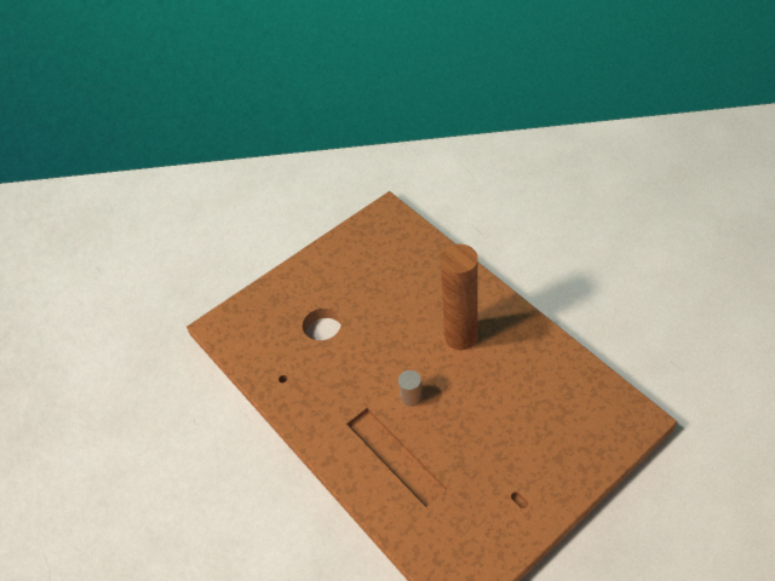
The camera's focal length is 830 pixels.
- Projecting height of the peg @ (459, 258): 6 cm
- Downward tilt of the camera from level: 53 deg
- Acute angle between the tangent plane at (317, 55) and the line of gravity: 0 deg
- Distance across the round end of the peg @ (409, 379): 1 cm
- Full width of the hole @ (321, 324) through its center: 2 cm
